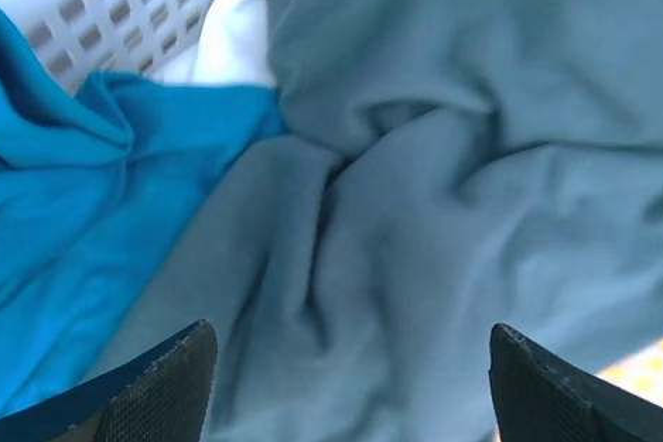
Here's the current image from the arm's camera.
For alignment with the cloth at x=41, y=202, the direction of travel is left.
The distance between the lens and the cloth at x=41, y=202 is 12.5 cm.
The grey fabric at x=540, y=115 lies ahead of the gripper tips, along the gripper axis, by 7.6 cm.
